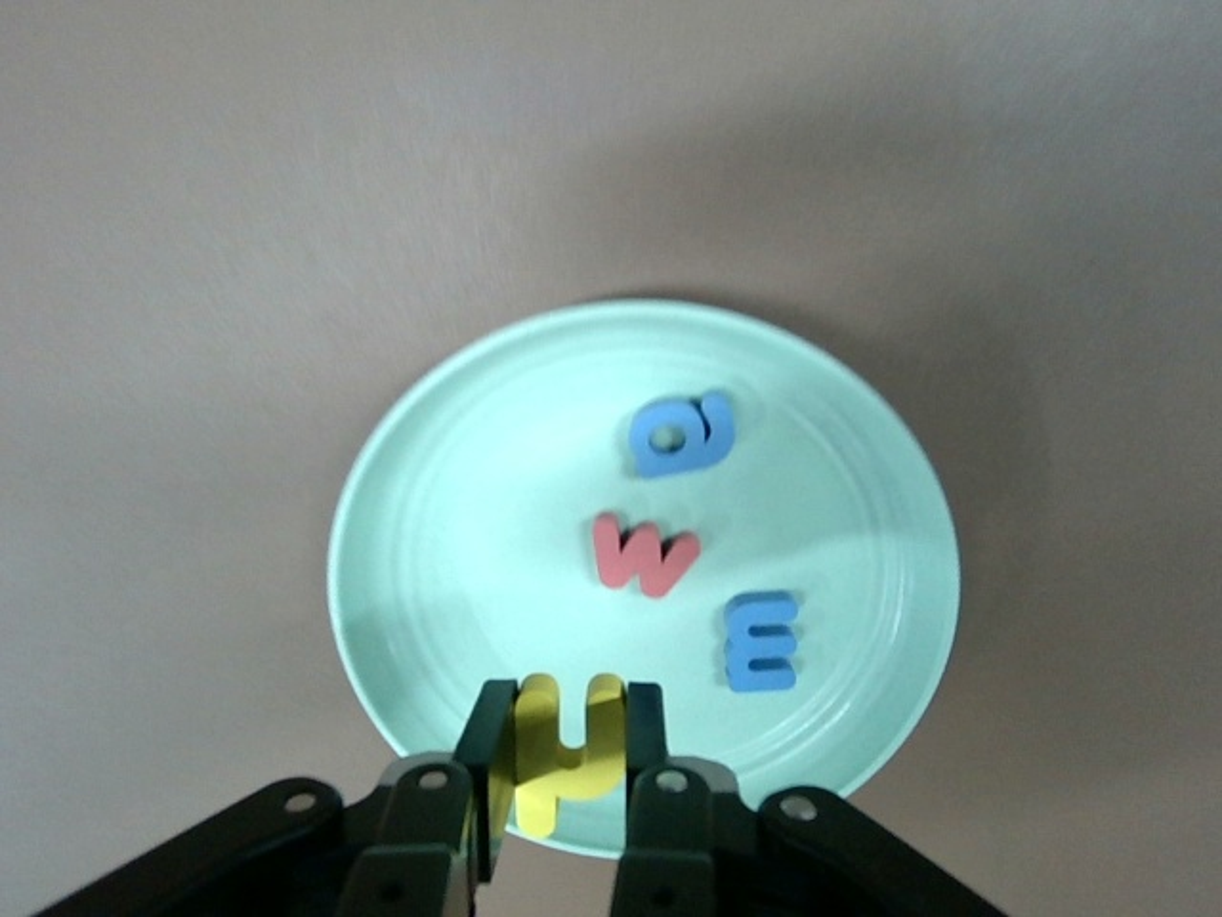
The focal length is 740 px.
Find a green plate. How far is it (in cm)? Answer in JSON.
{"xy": [464, 583], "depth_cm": 25.8}
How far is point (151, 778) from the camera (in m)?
0.300
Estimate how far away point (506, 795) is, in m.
0.143
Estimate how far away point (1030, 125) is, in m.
0.208
